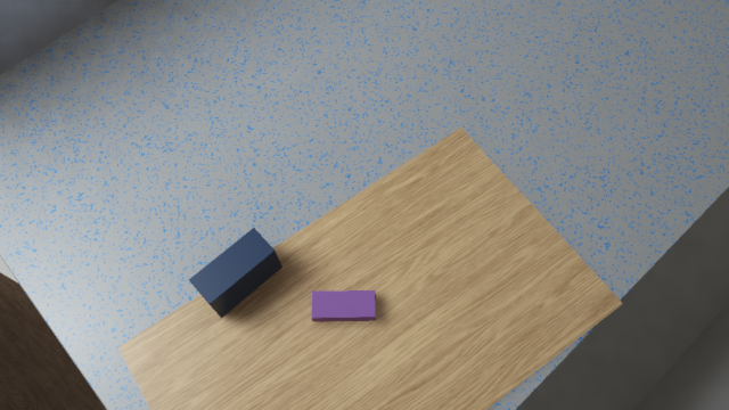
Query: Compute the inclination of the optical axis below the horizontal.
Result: 65 deg
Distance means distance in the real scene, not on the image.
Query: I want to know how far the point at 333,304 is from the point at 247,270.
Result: 14.1 cm
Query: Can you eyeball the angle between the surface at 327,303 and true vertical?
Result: 90 deg
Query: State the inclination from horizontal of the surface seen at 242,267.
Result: 1 deg
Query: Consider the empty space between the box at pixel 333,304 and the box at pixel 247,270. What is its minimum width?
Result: 7.0 cm
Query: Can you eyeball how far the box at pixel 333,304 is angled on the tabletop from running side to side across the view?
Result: 0 deg
